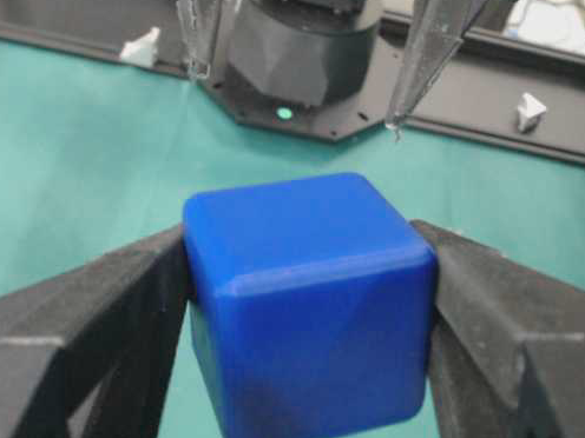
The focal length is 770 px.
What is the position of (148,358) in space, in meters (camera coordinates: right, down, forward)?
(-0.024, 0.023, 0.128)

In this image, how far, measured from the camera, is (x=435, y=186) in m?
0.63

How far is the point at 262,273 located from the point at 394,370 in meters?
0.03

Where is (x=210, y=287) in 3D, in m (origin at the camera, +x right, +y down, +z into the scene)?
(-0.014, 0.011, 0.127)

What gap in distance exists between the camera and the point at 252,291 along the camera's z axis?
0.403ft

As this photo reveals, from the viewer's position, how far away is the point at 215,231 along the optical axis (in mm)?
136

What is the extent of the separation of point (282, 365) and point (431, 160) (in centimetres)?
53.0

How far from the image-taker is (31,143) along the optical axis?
567 millimetres

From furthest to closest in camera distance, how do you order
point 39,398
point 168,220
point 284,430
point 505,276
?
1. point 168,220
2. point 284,430
3. point 505,276
4. point 39,398

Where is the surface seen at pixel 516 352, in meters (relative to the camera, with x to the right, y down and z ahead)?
(0.028, 0.017, 0.097)

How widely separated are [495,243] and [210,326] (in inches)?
19.75

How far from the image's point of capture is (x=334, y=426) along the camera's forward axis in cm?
14.1

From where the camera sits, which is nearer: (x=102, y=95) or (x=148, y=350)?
(x=148, y=350)

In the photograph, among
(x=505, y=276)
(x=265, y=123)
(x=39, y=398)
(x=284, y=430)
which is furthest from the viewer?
(x=265, y=123)

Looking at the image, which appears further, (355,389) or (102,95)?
(102,95)

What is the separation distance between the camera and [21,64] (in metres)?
0.61

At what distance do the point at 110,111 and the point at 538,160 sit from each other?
36.6cm

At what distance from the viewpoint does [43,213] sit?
532 mm

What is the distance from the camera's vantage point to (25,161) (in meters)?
0.56

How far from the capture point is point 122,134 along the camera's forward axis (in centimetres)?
59.4

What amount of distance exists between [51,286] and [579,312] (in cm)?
7.2

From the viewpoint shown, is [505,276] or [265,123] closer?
[505,276]

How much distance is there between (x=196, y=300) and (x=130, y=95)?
1.655 feet
